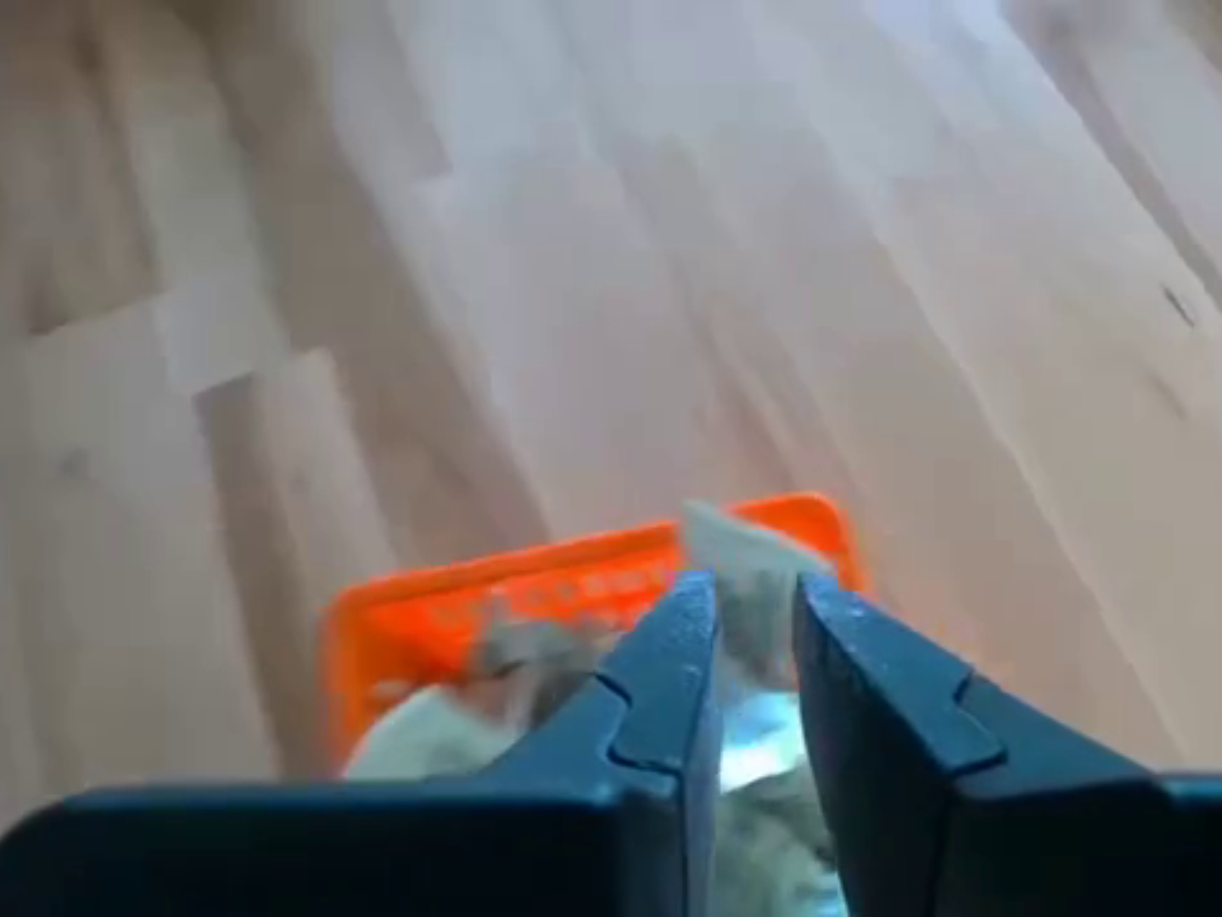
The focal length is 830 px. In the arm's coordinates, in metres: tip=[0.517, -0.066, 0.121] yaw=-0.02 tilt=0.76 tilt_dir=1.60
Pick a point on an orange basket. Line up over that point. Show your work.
Orange basket: at (406, 622)
Spot straight below the gripper: (747, 708)
Offset right in the image ≈ -0.077 m
Offset up in the image ≈ 0.013 m
Image right, in the arm's axes = (cos(yaw), sin(yaw)) = (cos(-0.02), sin(-0.02)) = (1.000, -0.020)
Image up, in the arm's axes = (-sin(yaw), cos(yaw)) = (0.020, 1.000)
Move = offset right × image right + offset up × image up = -0.077 × (1.000, -0.020) + 0.013 × (0.020, 1.000) = (-0.077, 0.015) m
New position = tip + move = (0.517, -0.066) + (-0.077, 0.015) = (0.440, -0.051) m
Distance to move = √((-0.077)² + 0.015²) = 0.078 m
Lined up already (within 0.02 m)? 0.078 ≥ 0.02, so no
